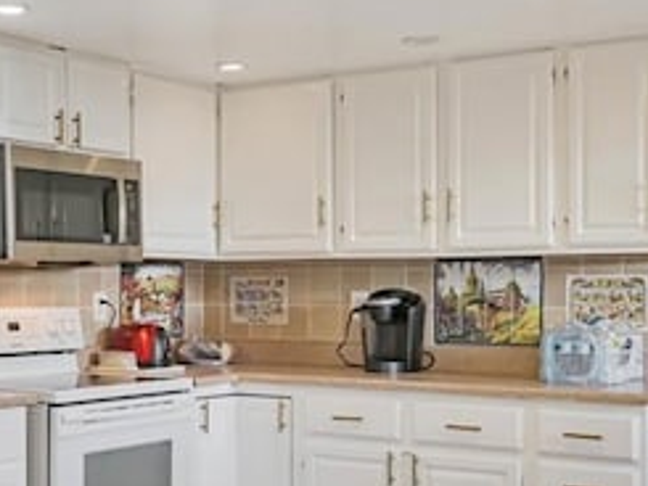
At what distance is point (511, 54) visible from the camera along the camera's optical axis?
455 cm

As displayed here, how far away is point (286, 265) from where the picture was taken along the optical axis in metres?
5.39

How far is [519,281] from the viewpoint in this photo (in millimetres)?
4864

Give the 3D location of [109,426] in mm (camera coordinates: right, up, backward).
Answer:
(-702, -603, -3962)

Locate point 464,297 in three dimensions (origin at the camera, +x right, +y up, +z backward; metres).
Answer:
(0.55, -0.22, -4.97)

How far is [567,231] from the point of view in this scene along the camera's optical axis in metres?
4.45

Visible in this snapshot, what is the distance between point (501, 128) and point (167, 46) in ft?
4.08

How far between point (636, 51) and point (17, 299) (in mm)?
2368

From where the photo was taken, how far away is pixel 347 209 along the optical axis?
193 inches

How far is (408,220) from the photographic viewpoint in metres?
4.75

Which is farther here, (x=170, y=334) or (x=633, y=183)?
(x=170, y=334)

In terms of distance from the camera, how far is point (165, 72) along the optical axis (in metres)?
4.83

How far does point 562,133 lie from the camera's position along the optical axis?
14.6 ft

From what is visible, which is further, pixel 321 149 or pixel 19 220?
pixel 321 149

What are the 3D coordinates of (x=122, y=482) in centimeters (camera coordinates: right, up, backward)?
(-67, -80, -401)

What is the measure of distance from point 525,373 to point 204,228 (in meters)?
1.42

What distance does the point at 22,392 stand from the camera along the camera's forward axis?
3.76 metres

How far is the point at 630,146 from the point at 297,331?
1706mm

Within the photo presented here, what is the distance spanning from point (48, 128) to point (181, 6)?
32.4 inches

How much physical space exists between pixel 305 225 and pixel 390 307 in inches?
20.1

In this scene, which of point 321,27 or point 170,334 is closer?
point 321,27
